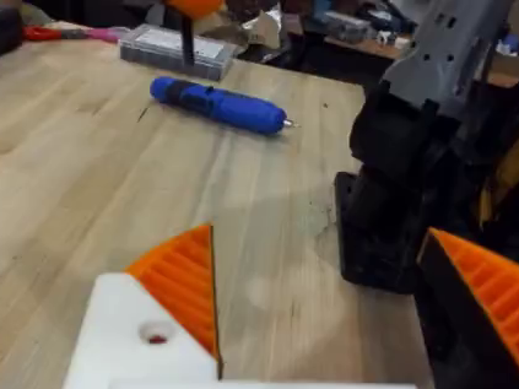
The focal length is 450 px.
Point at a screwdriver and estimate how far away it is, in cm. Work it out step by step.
Pixel: (247, 112)
Edges: (151, 87), (293, 124)
Size in pixels = √((293 - 151)² + (124 - 87)²) = 147 px
True size ≈ 22.0 cm
Distance from the camera = focal length · true size / size in pixels = 450 · 22.0 / 147 = 67.3 cm
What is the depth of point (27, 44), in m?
0.785
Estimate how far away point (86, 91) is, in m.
0.673
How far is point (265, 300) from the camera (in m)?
0.393
